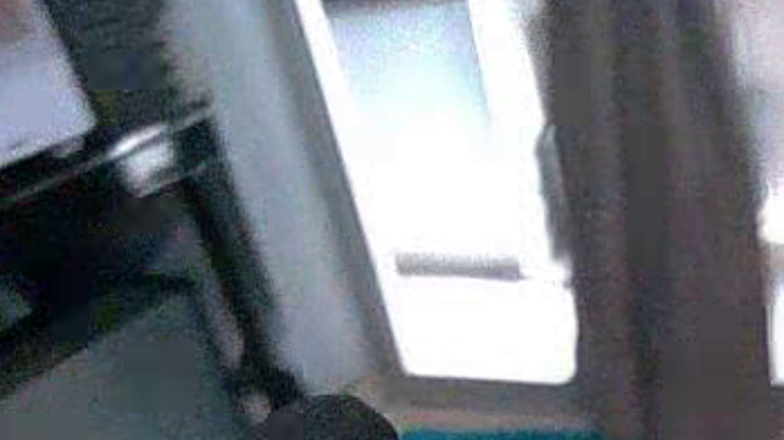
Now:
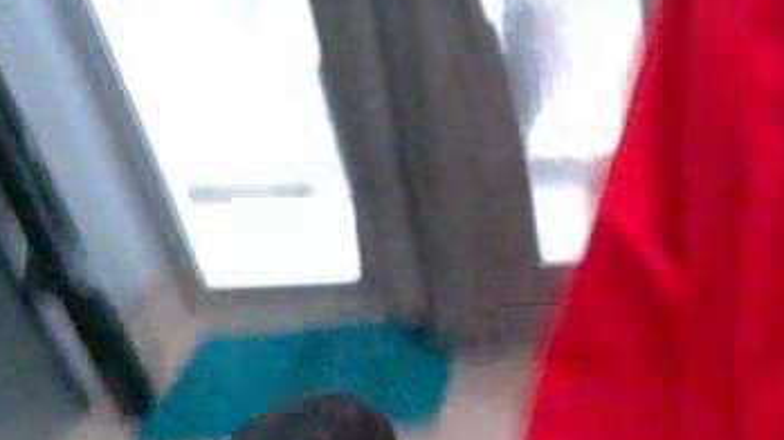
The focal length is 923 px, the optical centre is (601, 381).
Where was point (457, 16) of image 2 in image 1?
[706, 118]
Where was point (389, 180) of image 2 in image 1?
[611, 290]
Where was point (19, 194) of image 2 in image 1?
[238, 287]
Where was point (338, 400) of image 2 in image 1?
on the gripper
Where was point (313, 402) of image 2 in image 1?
on the gripper
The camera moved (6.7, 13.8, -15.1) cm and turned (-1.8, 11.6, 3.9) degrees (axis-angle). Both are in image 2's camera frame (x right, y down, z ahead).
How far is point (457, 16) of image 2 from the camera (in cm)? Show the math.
In image 1: (706, 118)
Lens distortion: small
With the camera's turn undone = (706, 118) rotated by (1.8, -11.6, -3.9) degrees = (499, 86)
Shift in y = 86 - 16 = 70 px
Pixels from centre = 86 - 381 = -295 px
Depth = (focal length · move down - pixels from centre · move ahead) / shift = (923 · 13.8 - (-295) · (-15.1)) / 70 = (12737.4 - 4454.5) / 70 = 8282.9 / 70 = 118.3 cm
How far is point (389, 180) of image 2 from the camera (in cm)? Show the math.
In image 1: (611, 290)
Lens distortion: small
With the camera's turn undone = (611, 290) rotated by (1.8, -11.6, -3.9) degrees = (414, 264)
Shift in y = 264 - 180 = 84 px
Pixels from centre = 264 - 381 = -117 px
Depth = (focal length · move down - pixels from centre · move ahead) / shift = (923 · 13.8 - (-117) · (-15.1)) / 84 = (12737.4 - 1766.7) / 84 = 10970.7 / 84 = 130.6 cm
